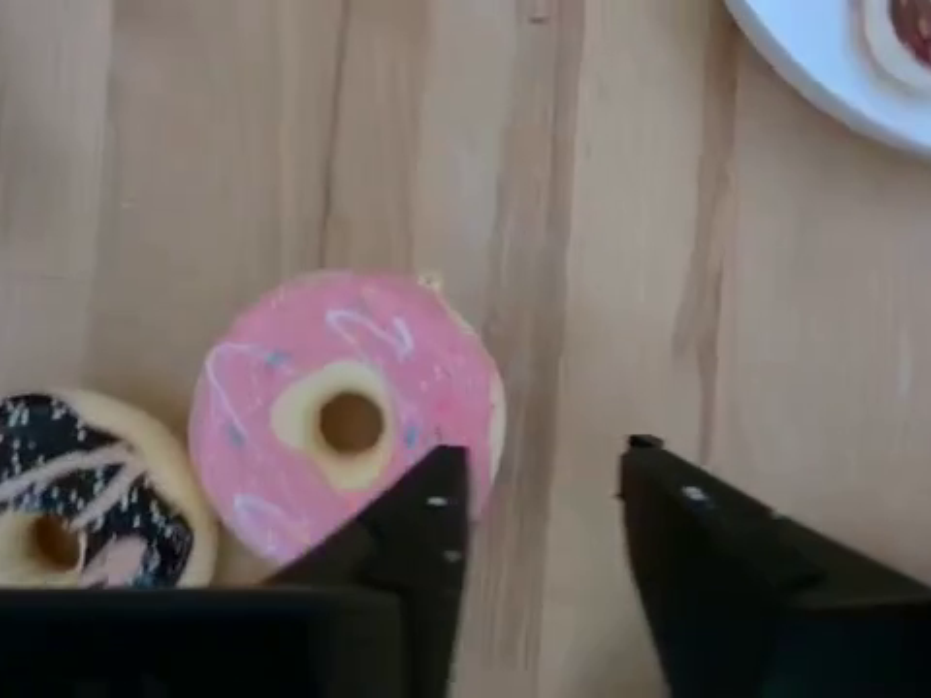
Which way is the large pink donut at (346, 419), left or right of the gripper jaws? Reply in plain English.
To center on the large pink donut at (346, 419), the arm must translate left.
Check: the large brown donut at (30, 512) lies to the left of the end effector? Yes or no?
Yes.
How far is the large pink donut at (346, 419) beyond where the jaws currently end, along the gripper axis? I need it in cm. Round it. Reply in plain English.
Depth-wise, along the approach, the large pink donut at (346, 419) lies in front of the fingers by 6 centimeters.
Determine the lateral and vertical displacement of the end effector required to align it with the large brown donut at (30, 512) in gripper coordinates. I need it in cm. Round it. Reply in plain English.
Aligning the claw with the large brown donut at (30, 512) in the gripper's frame takes 13 centimeters to the left and 4 centimeters down.
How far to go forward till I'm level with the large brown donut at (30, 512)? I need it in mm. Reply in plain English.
In the pointing direction, the distance still to close between the jaws and the large brown donut at (30, 512) is 39 millimeters.
